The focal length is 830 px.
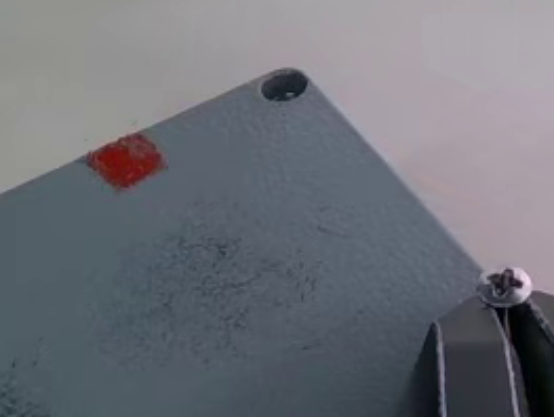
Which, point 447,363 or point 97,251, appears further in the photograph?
point 97,251

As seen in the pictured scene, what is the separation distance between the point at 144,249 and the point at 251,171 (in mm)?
21

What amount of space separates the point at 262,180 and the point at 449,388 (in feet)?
0.217

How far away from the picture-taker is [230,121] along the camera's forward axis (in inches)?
5.68

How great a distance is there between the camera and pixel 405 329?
4.27 inches

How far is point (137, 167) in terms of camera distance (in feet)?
0.459

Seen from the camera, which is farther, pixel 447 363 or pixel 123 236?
pixel 123 236

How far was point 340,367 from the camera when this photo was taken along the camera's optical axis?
4.21 inches

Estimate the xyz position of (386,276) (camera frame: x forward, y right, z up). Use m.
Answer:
(0.116, 0.016, -0.010)

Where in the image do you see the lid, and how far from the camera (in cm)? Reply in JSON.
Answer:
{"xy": [148, 367], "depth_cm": 11.4}

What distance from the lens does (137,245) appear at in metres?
0.129

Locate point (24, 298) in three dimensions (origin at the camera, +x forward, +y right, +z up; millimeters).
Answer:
(126, -37, -13)

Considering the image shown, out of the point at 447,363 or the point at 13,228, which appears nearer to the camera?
the point at 447,363

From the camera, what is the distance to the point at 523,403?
0.069m

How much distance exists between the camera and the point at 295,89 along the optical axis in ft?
0.492

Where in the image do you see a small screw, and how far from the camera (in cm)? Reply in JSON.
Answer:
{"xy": [504, 287], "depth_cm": 9.8}

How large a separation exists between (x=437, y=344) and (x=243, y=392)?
3.2cm

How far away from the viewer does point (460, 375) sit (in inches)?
2.98
